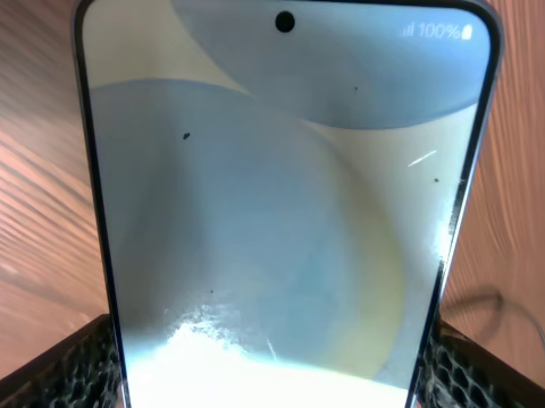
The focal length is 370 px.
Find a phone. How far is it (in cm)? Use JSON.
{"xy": [284, 113], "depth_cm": 6.7}
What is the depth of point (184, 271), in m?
0.078
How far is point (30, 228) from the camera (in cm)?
19.4
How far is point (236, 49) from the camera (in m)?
0.064
